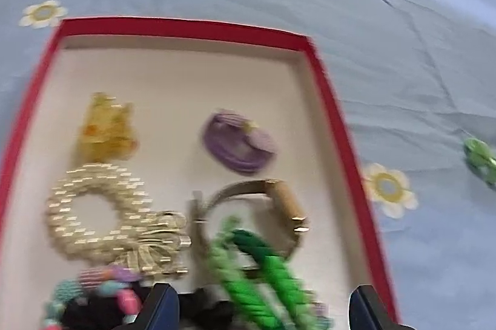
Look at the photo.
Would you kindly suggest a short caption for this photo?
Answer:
Colourful accessories in a box
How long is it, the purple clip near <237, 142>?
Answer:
52 mm
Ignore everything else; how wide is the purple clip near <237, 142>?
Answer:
35 mm
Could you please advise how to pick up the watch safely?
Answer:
Gently, by its band
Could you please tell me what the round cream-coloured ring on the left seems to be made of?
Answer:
It seems to be made of shiny, pearl-like beads.
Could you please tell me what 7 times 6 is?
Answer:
42
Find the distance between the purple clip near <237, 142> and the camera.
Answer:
245 mm
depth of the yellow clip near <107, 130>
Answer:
207 mm
